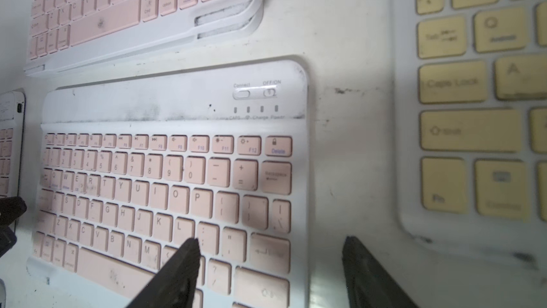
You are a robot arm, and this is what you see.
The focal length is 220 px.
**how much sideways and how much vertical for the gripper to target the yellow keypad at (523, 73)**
3.6 in to the right, 2.7 in up.

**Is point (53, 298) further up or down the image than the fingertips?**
Down.

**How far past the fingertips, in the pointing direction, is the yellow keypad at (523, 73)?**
0.7 in.

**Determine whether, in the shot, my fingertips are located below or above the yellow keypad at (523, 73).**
Below.

